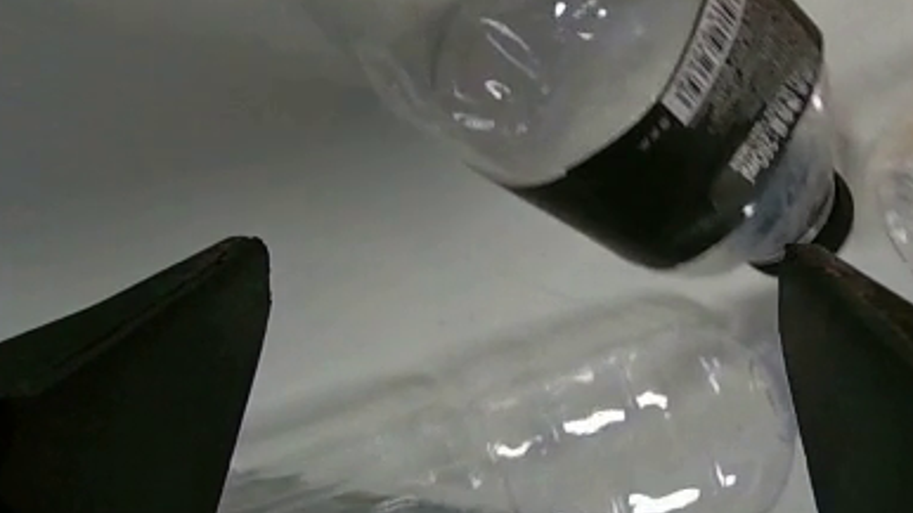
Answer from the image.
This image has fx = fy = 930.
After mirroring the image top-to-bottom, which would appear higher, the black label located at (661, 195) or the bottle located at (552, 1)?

the black label

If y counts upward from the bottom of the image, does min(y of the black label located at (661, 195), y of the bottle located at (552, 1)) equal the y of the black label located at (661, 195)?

yes

